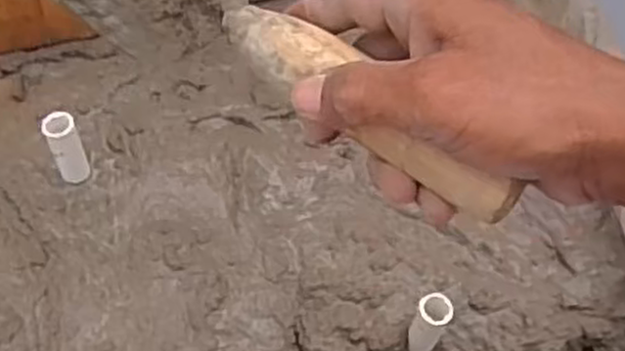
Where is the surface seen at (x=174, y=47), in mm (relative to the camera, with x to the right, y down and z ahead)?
(-63, -59, 356)

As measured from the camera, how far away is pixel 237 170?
63.3 centimetres

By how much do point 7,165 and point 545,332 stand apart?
43.9cm

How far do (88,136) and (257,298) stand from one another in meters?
0.198

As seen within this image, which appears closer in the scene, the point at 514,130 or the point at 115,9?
the point at 514,130

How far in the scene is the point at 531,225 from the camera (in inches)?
24.55

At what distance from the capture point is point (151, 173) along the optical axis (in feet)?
2.058

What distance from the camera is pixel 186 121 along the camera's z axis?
0.655m

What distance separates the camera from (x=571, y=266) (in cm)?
61.0

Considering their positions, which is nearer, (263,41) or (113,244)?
(263,41)

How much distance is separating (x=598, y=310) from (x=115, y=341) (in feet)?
1.208

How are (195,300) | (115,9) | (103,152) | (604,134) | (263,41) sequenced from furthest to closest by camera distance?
(103,152) > (195,300) > (115,9) > (263,41) > (604,134)

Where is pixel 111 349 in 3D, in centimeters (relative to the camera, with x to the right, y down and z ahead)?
(-14.2, 12.3, 54.5)

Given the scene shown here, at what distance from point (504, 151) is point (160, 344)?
377 millimetres

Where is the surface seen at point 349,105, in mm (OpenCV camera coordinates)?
(13, -24, 260)

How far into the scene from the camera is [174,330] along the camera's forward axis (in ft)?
1.824

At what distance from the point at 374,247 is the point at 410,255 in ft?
0.096

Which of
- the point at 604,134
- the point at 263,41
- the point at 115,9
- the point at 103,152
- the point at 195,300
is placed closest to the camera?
the point at 604,134

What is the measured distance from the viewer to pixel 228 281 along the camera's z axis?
58.0cm

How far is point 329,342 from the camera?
0.568 metres

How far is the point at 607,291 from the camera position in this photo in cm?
60.1

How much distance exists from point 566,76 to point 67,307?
42.7 centimetres

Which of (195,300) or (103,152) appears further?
(103,152)
